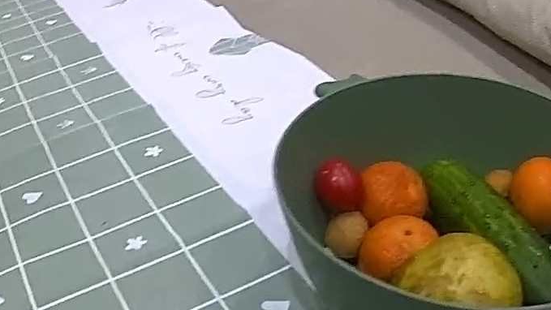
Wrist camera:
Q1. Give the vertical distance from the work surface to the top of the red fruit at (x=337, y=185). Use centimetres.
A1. 5.0

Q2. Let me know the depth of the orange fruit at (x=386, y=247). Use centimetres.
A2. 31.3

